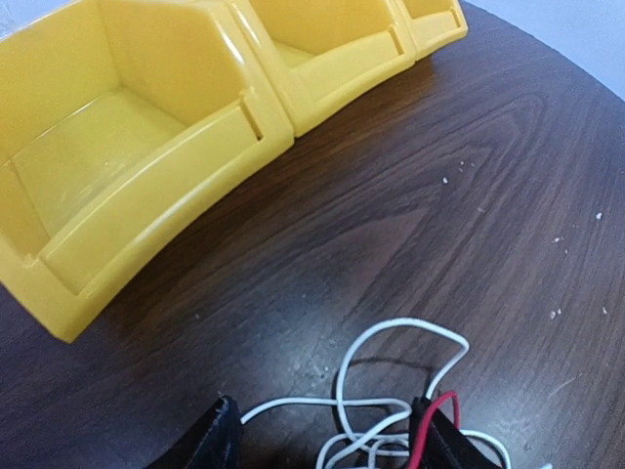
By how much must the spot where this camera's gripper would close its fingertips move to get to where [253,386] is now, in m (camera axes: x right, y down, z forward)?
(-0.025, -0.004, 0.013)

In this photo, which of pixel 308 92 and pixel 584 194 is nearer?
pixel 308 92

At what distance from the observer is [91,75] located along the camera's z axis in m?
0.167

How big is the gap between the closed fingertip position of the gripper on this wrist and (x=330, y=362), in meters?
0.023

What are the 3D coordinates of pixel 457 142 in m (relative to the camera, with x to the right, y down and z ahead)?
(0.086, -0.064, 0.188)

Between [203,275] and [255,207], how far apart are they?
0.130 feet

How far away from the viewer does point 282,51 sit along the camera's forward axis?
22.9 cm

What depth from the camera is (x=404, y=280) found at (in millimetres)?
133

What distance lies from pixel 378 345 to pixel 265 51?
4.83 inches

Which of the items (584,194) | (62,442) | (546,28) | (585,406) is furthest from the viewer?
(546,28)

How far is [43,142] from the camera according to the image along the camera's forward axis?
0.520 feet

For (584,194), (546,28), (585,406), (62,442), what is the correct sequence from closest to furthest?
(62,442) < (585,406) < (584,194) < (546,28)

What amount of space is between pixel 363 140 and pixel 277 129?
0.227 feet

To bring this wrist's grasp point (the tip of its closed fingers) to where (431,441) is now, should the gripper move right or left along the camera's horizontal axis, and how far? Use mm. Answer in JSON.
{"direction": "right", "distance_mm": 28}

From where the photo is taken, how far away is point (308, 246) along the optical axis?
13.8 centimetres

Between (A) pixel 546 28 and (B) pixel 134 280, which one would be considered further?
(A) pixel 546 28

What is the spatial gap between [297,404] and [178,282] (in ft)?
0.218

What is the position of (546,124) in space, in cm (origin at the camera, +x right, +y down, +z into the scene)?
(19.1, -10.2, 22.1)

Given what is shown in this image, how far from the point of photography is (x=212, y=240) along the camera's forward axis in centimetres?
13.6

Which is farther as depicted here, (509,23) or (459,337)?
(509,23)

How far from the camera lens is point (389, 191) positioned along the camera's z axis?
159 millimetres

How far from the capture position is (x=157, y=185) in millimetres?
100

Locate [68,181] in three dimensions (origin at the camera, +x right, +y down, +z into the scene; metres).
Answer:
(-0.140, -0.035, 0.144)

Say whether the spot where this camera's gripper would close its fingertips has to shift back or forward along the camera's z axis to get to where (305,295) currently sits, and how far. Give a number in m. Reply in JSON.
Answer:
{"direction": "forward", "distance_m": 0.034}

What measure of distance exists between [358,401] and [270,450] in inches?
1.39

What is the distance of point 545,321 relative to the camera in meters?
0.127

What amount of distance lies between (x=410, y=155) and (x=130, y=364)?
17.0 cm
